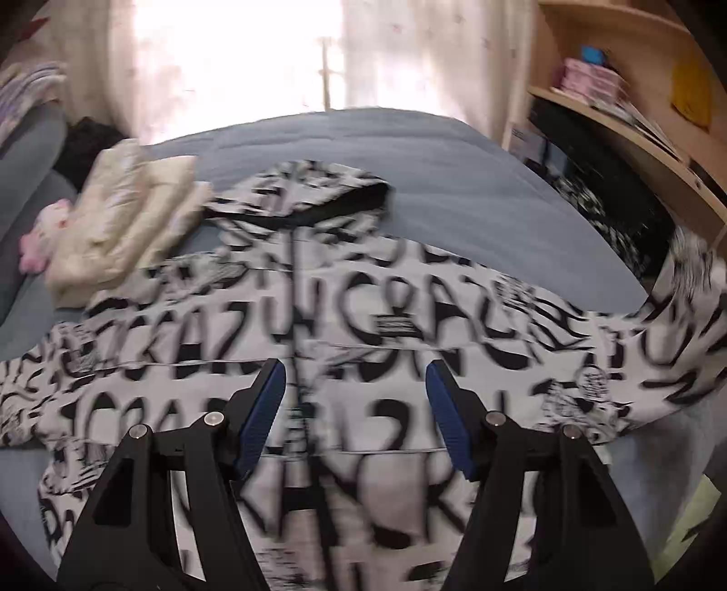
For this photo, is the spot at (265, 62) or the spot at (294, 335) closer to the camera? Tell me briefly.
It's the spot at (294, 335).
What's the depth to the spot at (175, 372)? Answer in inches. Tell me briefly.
Looks like 10.8 inches.
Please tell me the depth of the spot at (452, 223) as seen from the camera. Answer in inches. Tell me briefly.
The camera is 17.9 inches from the spot at (452, 223).
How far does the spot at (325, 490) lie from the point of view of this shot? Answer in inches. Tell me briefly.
Estimated at 8.0 inches.
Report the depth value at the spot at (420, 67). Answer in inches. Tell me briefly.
Roughly 41.3 inches.
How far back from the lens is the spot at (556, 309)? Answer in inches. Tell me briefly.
Somewhere near 13.1 inches.
